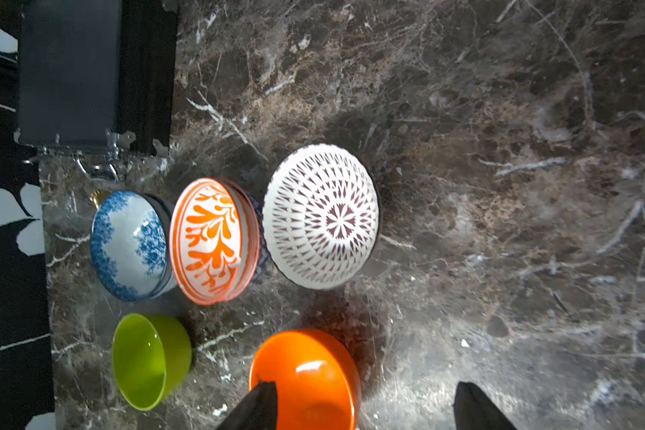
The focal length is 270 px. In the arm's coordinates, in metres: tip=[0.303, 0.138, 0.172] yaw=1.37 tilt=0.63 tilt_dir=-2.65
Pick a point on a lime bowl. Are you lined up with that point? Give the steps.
Lime bowl: pixel (149, 360)
Where the gripper would land if it went straight down: (439, 302)
Gap right in the picture: about -0.394 m
Gap up in the picture: about -0.109 m
Picture right, in the arm's axes = (cos(yaw), sin(yaw)) = (cos(1.37), sin(1.37)) = (0.199, 0.980)
Picture up, in the arm's axes = (-sin(yaw), cos(yaw)) = (-0.980, 0.199)
Move = gap right * picture right + gap up * picture up = -0.394 * (0.199, 0.980) + (-0.109) * (-0.980, 0.199) = (0.028, -0.408) m
Goal = tip + move = (0.303, 0.138) + (0.028, -0.408) = (0.331, -0.270) m
Distance to move = sqrt(0.028^2 + (-0.408)^2) = 0.409 m
Lined up (within 0.02 m)? 0.409 >= 0.02, so no
